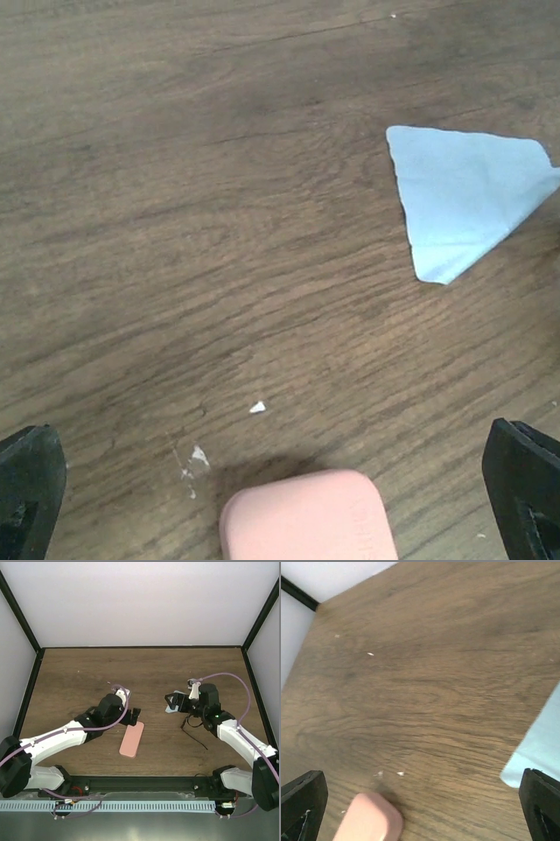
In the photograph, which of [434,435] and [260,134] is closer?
[434,435]

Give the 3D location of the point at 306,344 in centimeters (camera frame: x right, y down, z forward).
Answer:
(1.5, 3.6, 25.6)

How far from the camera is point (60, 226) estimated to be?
0.859 feet

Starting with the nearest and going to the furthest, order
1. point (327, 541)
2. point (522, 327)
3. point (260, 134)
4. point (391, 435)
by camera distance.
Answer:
1. point (327, 541)
2. point (391, 435)
3. point (522, 327)
4. point (260, 134)

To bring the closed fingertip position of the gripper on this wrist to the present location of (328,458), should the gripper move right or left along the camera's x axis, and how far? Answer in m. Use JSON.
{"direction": "right", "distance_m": 0.025}

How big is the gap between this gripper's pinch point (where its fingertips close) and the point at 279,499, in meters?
0.108

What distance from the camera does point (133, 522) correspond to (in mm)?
201

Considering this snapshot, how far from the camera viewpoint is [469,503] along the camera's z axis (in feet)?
0.758

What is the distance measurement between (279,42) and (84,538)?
1.199ft

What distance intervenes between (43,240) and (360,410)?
0.654 feet

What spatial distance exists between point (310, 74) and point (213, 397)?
0.265 meters

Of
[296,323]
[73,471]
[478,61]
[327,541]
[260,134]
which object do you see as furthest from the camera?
[478,61]

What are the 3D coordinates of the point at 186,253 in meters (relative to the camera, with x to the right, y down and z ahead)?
(-0.055, -0.015, 0.269)

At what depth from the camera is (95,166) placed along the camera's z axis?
286mm

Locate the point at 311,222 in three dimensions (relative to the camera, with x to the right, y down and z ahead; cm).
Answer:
(2.1, -3.7, 29.6)

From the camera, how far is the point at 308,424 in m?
0.235

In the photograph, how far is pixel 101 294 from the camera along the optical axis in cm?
24.8

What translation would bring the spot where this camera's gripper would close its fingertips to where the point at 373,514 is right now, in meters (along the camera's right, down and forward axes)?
(0.040, 0.064, 0.097)

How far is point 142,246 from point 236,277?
58mm

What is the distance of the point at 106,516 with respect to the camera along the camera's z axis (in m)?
0.200

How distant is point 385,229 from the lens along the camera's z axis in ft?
0.996

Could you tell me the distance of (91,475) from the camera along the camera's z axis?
0.206 meters

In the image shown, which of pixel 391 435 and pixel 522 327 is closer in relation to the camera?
pixel 391 435

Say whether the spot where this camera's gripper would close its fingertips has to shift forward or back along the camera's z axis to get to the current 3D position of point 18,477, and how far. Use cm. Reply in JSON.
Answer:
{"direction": "back", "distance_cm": 1.7}

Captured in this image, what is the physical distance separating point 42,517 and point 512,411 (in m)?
0.249

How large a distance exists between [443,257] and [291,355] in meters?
0.124

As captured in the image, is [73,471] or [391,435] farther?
[391,435]
